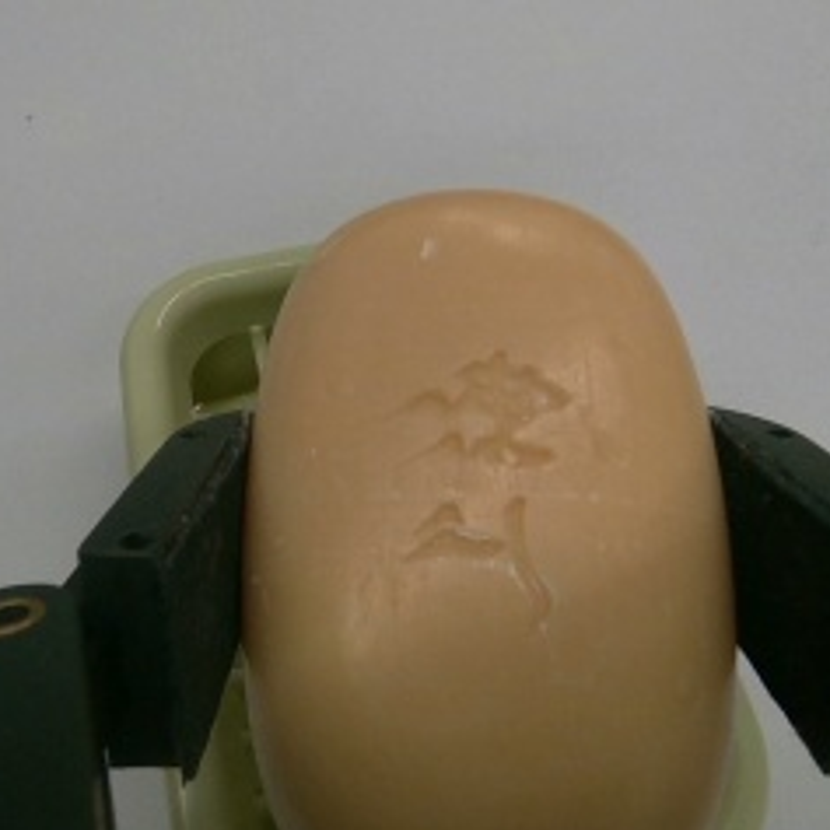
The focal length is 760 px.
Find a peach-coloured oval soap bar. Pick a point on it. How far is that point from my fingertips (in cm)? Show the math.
Where the fingertips would meet: at (460, 471), depth ≈ 11.4 cm
Peach-coloured oval soap bar: at (492, 635), depth ≈ 7.0 cm
Ahead = object depth − fingertip depth = 7.0 − 11.4 = -4.4 cm
Right of the fingertips ≈ -0.1 cm
Down from the fingertips ≈ 1.2 cm
Distance = √(ahead² + right² + down²) = √((-4.4)² + (-0.1)² + 1.2²) = 4.6 cm
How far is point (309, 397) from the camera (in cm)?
8.3
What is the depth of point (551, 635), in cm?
7.1
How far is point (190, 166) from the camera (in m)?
0.20
